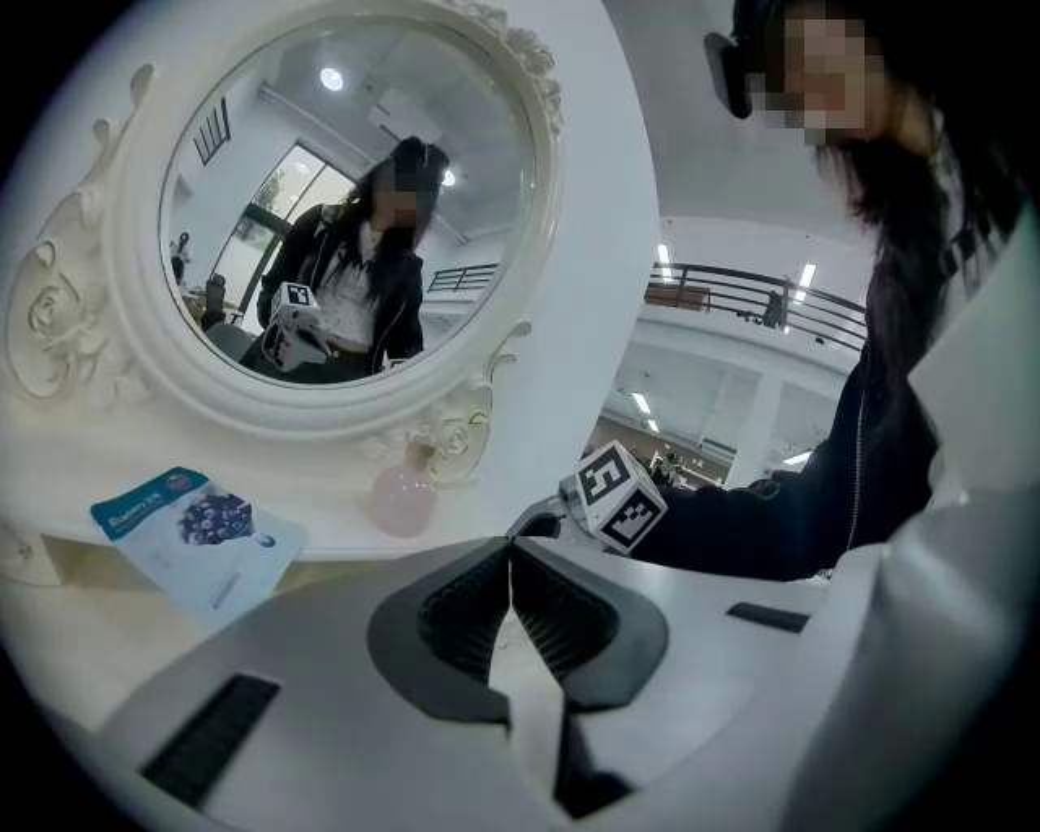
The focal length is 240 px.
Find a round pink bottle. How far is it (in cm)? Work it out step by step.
Pixel: (400, 501)
Endpoints: (372, 489), (433, 489)
Apparent span = 433 − 372 = 61 px
Physical span ≈ 6.6 cm
Depth = focal length × physical span ÷ apparent span = 240 × 6.6 ÷ 61 = 26.0 cm
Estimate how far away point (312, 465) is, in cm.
22.6
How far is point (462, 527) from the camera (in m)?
0.318
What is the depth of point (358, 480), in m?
0.271
